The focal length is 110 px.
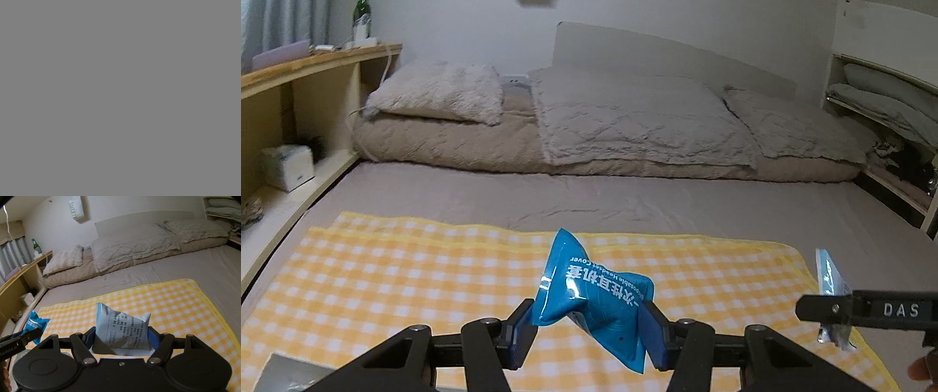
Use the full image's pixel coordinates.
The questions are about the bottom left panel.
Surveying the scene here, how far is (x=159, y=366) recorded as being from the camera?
0.05 metres

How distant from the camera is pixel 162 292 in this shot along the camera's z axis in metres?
0.49

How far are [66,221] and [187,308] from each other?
1263 mm

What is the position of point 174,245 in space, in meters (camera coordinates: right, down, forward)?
(0.405, -0.436, 0.744)

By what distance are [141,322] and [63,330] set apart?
0.46 m

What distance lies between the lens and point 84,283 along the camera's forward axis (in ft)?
2.59

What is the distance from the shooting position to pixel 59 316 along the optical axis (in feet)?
1.77

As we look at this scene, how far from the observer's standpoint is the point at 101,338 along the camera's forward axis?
0.12 meters

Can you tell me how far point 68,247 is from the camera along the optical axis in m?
0.89

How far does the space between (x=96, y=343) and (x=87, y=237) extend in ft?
3.81

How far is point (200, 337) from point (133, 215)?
1.15m

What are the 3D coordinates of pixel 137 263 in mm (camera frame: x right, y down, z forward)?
(106, -280, 797)

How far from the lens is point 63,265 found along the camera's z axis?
0.80 meters

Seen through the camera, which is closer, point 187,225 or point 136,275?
point 136,275

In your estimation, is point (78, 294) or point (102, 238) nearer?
point (78, 294)

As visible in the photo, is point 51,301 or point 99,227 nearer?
point 51,301

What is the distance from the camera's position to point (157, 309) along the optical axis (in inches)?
16.64
